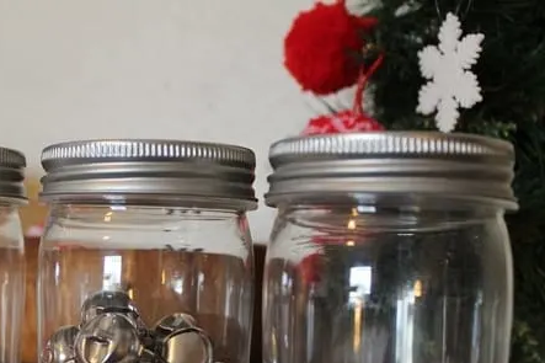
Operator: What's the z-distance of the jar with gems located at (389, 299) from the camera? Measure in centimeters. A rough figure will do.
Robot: The jar with gems located at (389, 299) is at a depth of 46cm.
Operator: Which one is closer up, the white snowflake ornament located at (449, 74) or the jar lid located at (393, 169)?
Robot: Checking the white snowflake ornament located at (449, 74) against the jar lid located at (393, 169), the one with less depth is the jar lid.
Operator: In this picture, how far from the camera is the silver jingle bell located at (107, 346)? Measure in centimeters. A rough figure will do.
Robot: From the lens, the silver jingle bell located at (107, 346) is about 44cm away.
